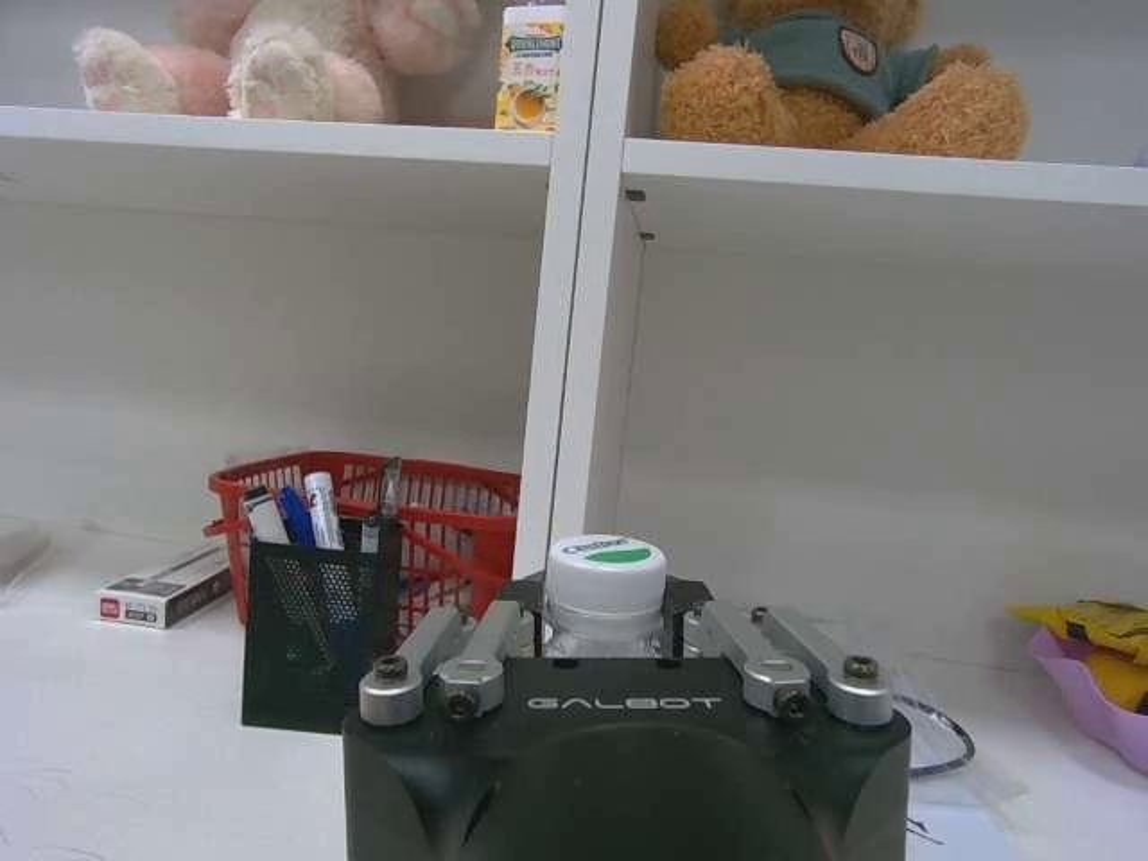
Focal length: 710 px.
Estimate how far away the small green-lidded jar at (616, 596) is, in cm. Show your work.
Physical span ≈ 3.2 cm
Edges: (544, 596), (662, 596)
Span in pixels = 662 − 544 = 118 px
Depth = focal length × physical span ÷ span in pixels = 710 × 3.2 ÷ 118 = 19.3 cm
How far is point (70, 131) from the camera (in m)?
0.41
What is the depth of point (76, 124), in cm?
41.2
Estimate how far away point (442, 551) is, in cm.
45.4
